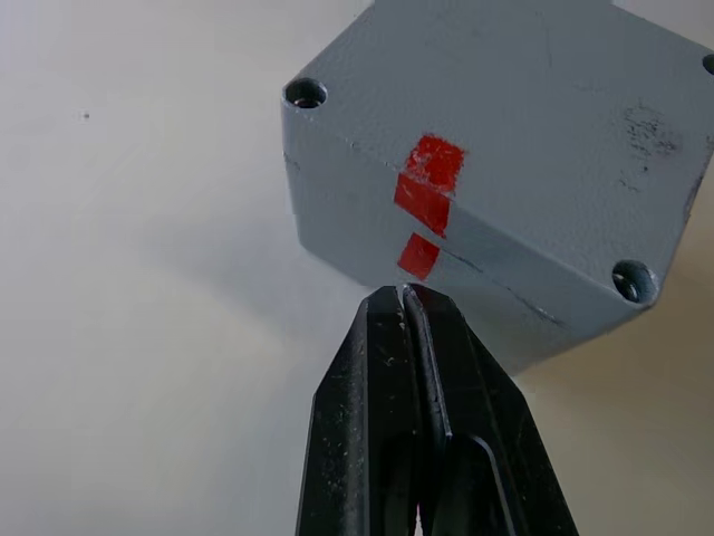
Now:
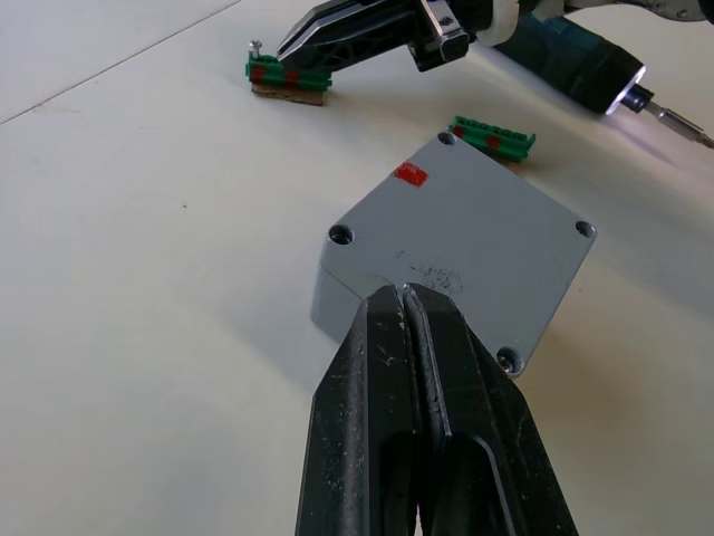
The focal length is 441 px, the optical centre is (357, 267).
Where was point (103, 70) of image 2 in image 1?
out of view
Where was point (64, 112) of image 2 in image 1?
out of view
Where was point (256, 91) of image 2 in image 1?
out of view
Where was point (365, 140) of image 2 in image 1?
out of view
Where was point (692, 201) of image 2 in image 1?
out of view
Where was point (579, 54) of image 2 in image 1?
out of view
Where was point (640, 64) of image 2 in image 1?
out of view
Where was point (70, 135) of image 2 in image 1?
out of view
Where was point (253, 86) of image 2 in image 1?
out of view
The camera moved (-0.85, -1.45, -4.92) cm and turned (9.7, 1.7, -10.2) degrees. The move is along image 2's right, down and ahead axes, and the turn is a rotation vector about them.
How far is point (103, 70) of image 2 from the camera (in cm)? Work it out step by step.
In image 1: out of view, so can't triangulate
Depth: about 24.0 cm
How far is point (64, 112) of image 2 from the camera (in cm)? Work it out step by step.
In image 1: out of view, so can't triangulate
Depth: about 21.8 cm
